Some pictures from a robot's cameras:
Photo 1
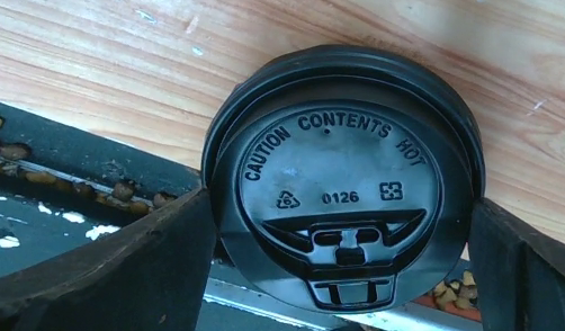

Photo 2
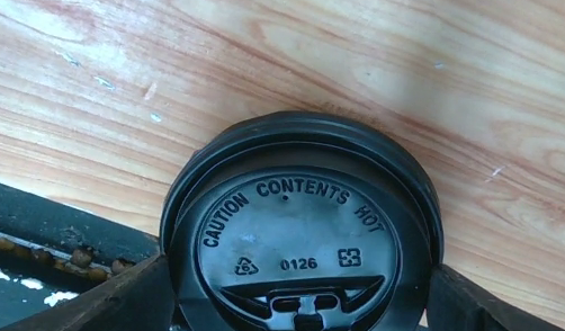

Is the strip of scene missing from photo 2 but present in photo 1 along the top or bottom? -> Bottom
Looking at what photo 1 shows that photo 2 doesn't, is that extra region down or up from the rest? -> Down
